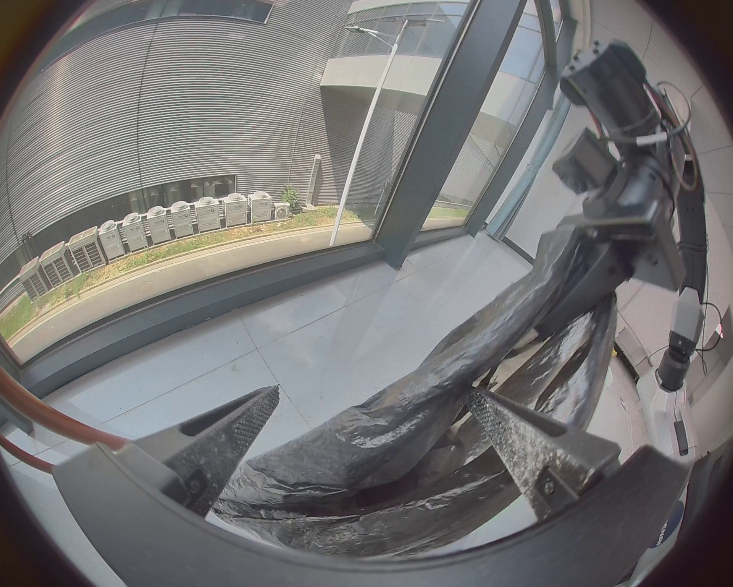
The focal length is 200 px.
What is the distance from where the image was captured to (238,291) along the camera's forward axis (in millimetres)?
472

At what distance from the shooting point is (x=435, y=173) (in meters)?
0.631

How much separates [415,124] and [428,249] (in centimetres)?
75.3

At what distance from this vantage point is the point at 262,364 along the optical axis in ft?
1.368

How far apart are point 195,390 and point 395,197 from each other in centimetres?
90.0

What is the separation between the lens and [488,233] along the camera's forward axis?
240.4 cm

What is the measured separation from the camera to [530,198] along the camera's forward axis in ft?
6.716

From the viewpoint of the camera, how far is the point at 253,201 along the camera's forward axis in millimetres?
425

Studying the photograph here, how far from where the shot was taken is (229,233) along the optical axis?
0.428 meters

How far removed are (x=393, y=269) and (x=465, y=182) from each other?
100.7cm

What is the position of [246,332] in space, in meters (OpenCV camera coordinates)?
(-0.306, 0.098, 0.458)

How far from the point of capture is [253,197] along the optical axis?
1.368 feet

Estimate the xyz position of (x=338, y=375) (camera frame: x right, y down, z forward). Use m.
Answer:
(-0.068, 0.200, 0.465)

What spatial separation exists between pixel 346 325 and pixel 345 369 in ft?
0.466

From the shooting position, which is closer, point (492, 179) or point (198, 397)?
point (198, 397)

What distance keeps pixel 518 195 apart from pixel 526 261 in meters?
0.930

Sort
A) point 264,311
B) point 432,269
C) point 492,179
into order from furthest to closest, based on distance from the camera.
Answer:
point 492,179 > point 432,269 > point 264,311

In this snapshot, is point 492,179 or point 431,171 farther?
point 492,179

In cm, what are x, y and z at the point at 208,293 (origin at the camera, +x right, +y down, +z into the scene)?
(-40.9, -0.2, 43.0)

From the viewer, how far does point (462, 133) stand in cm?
51.9

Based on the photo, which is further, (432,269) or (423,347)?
(432,269)

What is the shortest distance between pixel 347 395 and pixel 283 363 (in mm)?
172

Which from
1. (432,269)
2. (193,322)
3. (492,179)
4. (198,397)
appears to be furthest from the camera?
(492,179)
